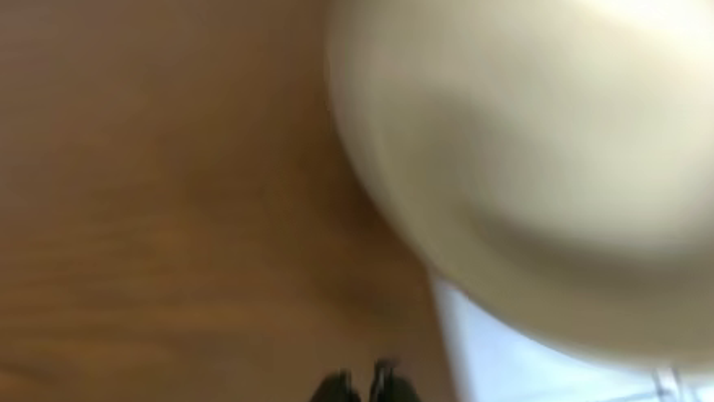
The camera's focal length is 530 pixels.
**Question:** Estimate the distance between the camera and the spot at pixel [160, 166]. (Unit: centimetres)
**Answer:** 27.4 cm

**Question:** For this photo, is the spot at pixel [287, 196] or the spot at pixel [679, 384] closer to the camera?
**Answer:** the spot at pixel [679, 384]

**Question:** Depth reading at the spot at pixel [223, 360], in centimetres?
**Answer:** 24.0 cm

